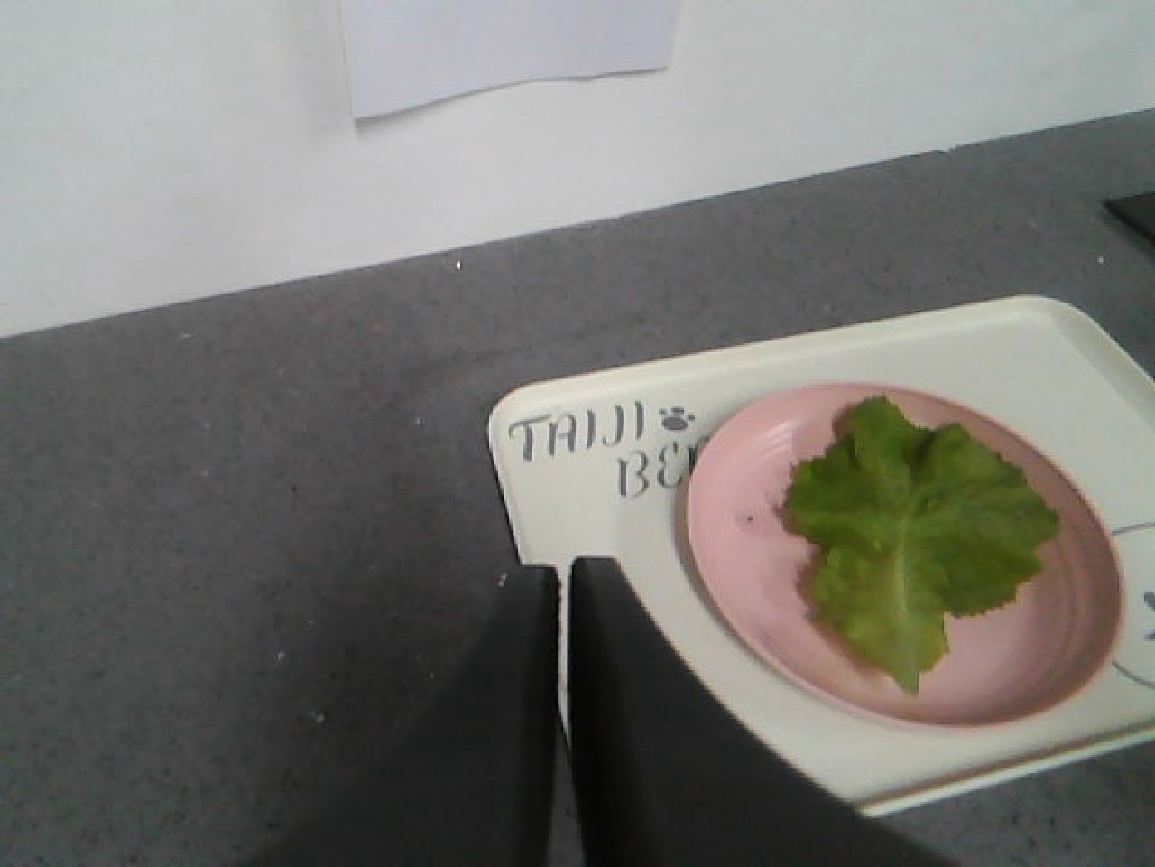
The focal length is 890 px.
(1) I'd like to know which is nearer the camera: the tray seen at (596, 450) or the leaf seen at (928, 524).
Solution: In the depth comparison of the tray seen at (596, 450) and the leaf seen at (928, 524), the closer one is the leaf.
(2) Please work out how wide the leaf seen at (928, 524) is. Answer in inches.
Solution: For the leaf seen at (928, 524), the width is 4.2 in.
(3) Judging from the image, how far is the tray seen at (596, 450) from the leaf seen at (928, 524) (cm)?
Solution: The tray seen at (596, 450) and the leaf seen at (928, 524) are 17.3 cm apart.
